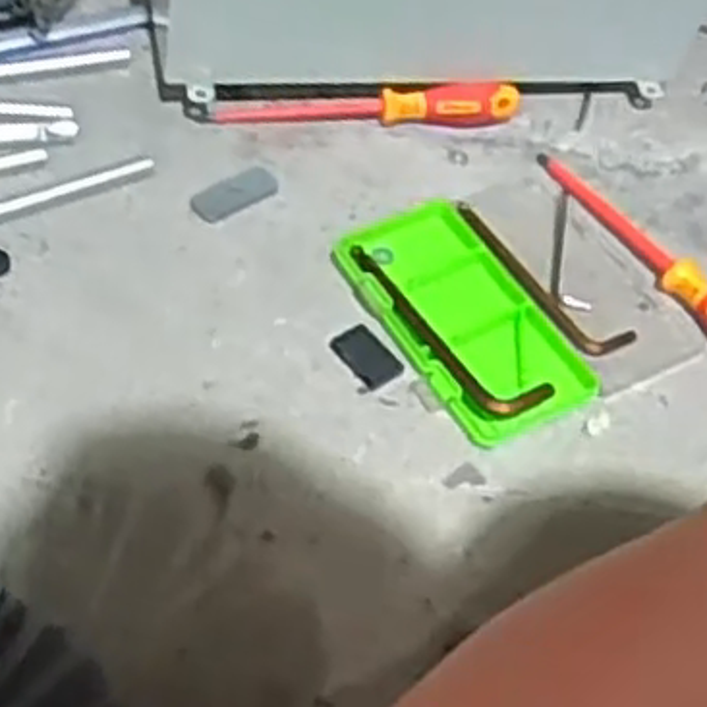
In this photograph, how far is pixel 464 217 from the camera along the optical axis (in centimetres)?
89.1

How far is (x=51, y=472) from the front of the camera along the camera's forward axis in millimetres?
714

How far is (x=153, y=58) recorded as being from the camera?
3.177 feet

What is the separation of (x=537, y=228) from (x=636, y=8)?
266 millimetres

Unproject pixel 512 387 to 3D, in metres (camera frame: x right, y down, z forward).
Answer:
(0.103, 0.022, 0.796)

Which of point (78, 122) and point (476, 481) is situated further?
point (78, 122)

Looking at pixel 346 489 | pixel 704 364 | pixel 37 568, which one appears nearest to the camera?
pixel 37 568

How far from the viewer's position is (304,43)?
3.380 feet

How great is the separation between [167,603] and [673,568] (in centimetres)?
38.3

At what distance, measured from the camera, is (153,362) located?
788 mm

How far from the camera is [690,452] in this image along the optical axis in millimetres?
804

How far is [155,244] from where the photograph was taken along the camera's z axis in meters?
0.84

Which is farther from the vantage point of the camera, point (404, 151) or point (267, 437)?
point (404, 151)

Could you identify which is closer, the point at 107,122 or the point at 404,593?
the point at 404,593

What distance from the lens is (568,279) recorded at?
2.919ft

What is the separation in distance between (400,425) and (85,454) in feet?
0.67

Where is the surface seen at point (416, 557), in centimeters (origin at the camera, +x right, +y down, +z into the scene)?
(3.7, 12.1, 72.3)

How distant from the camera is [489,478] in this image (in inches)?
30.45

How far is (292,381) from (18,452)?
0.18 meters

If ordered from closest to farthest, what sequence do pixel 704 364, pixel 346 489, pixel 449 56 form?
pixel 346 489
pixel 704 364
pixel 449 56

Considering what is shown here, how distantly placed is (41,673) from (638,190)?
627 millimetres

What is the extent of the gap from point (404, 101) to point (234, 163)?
15.0 cm

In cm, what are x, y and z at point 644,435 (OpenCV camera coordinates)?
(18.8, 5.4, 80.8)
